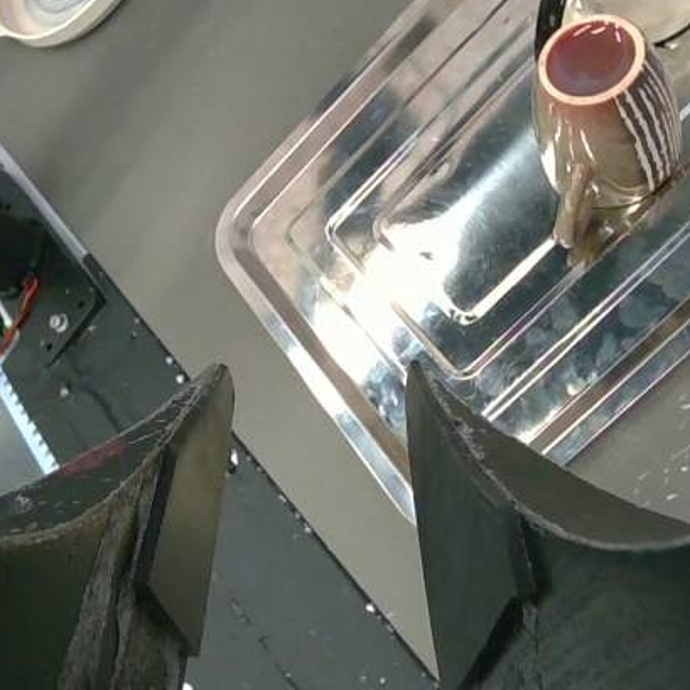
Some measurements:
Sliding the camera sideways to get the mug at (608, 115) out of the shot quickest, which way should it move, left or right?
left

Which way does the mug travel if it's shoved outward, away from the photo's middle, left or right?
right

